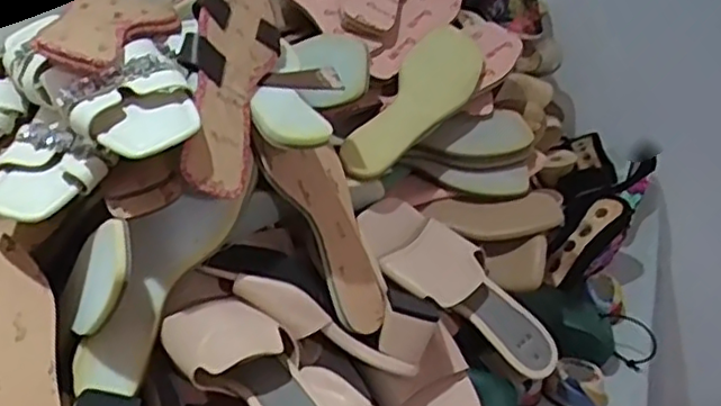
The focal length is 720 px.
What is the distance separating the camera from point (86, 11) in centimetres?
60.7

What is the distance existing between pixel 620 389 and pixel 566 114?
0.464 meters

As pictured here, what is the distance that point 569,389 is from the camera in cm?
74.2

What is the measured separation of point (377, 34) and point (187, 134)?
1.007ft

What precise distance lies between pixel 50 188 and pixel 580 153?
799 millimetres

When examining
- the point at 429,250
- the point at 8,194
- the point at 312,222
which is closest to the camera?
the point at 8,194

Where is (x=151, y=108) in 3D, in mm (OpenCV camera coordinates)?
(-164, -74, 561)

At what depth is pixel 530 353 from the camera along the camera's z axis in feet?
2.296

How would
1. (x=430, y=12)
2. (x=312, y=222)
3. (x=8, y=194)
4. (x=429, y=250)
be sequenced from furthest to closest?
1. (x=430, y=12)
2. (x=429, y=250)
3. (x=312, y=222)
4. (x=8, y=194)

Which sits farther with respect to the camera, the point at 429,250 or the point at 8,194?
the point at 429,250

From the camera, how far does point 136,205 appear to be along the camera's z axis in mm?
565

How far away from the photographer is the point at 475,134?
2.522ft

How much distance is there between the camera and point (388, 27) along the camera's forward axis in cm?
78.0

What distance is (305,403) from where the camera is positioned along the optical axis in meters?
0.572

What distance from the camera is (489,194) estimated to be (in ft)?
2.470

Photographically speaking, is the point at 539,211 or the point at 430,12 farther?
the point at 430,12

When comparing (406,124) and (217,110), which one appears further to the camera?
(406,124)

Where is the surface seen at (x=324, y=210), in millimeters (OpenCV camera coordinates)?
(-32, 7, 646)

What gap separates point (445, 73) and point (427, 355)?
0.973ft

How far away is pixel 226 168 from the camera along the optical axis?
1.863ft

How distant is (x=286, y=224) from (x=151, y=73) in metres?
0.208

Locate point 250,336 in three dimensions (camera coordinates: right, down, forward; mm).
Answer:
(-88, 107, 573)

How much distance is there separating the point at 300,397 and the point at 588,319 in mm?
382
